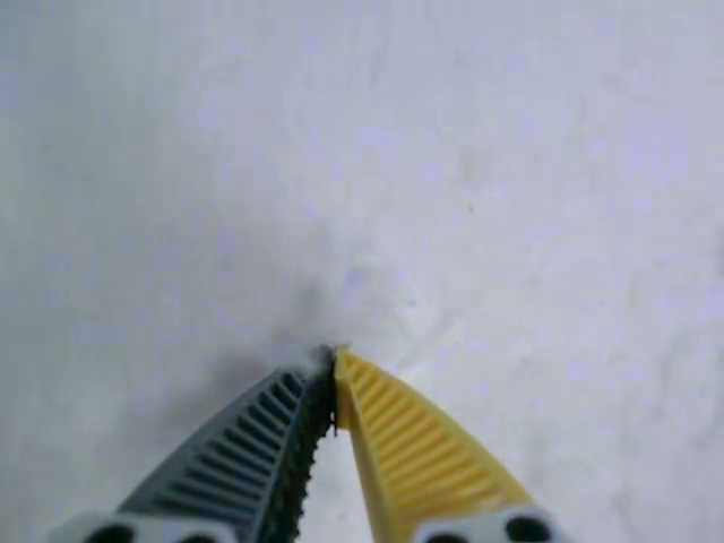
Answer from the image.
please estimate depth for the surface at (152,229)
about 12.4 centimeters
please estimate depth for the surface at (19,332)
about 12.5 centimeters
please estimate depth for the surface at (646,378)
about 13.2 centimeters
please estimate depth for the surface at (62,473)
about 12.8 centimeters
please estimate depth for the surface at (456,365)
about 13.0 centimeters
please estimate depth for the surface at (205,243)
about 12.5 centimeters
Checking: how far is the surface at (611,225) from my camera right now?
about 12.9 centimeters
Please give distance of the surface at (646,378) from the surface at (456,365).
about 4.9 centimeters
